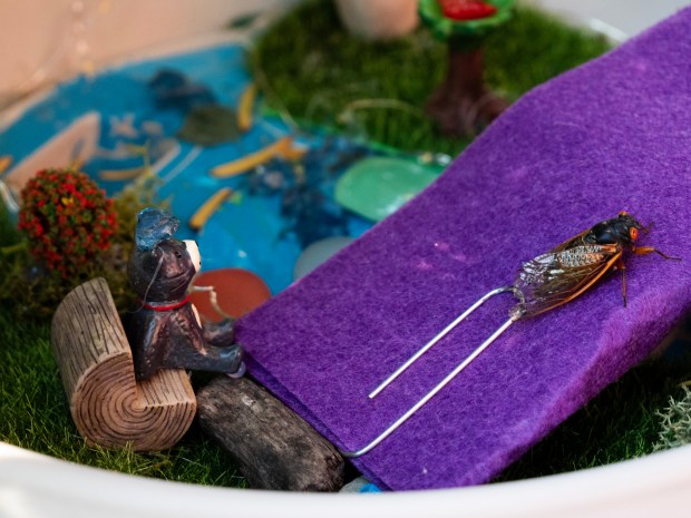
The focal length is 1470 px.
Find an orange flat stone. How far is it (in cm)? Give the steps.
Pixel: (229, 293)
Edge pixels: (191, 297), (268, 287)
Size in the image = √((268 - 191)² + (297 - 287)²) = 78 px
Actual size ≈ 2.2 cm
Distance = focal length × actual size / size in the image = 1470 × 2.2 / 78 = 41.5 cm
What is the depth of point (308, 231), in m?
0.46
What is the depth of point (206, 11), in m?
0.55
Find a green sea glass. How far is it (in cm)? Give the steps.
Pixel: (382, 185)
Edge pixels: (336, 197), (439, 170)
Size in the image = √((439 - 336)² + (197 - 170)²) = 106 px
Actual size ≈ 3.5 cm
Distance = focal length × actual size / size in the image = 1470 × 3.5 / 106 = 48.5 cm
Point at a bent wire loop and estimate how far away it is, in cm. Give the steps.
Pixel: (453, 373)
Edge pixels: (343, 456), (517, 289)
Size in the image = √((517 - 343)² + (456 - 289)²) = 241 px
Actual size ≈ 5.9 cm
Distance = focal length × actual size / size in the image = 1470 × 5.9 / 241 = 36.0 cm
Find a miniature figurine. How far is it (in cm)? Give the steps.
Pixel: (172, 305)
Edge pixels: (140, 212), (192, 368)
Size in the image = √((192 - 140)² + (368 - 212)²) = 164 px
Actual size ≈ 3.9 cm
Distance = focal length × actual size / size in the image = 1470 × 3.9 / 164 = 35.0 cm
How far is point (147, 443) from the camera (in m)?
0.36
